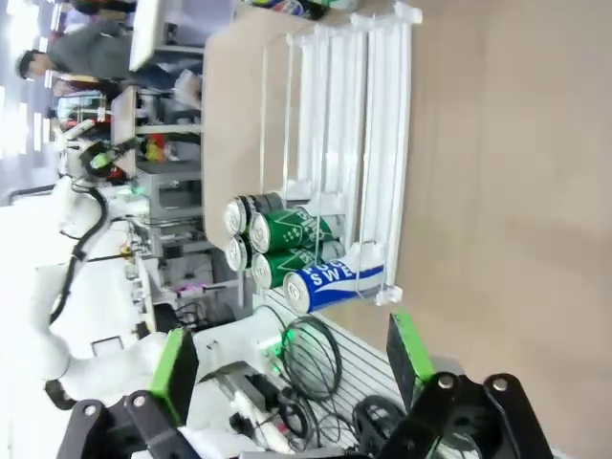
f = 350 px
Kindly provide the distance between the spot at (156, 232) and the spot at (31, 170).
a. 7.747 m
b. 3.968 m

b

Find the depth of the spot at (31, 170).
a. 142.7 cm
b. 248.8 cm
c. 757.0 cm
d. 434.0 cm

d

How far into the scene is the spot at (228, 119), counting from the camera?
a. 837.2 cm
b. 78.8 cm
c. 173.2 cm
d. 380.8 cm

b

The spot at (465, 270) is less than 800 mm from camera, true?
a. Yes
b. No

a

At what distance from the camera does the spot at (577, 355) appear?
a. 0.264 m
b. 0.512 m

a

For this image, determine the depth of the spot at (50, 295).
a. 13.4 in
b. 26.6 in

b

